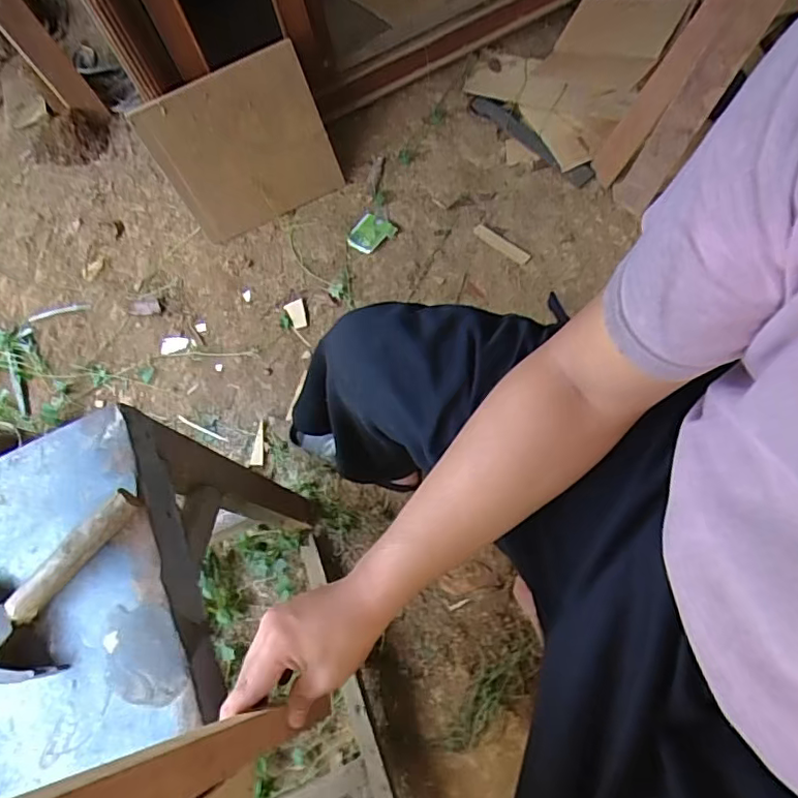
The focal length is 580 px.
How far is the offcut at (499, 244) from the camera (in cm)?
120.6
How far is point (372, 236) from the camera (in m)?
1.235
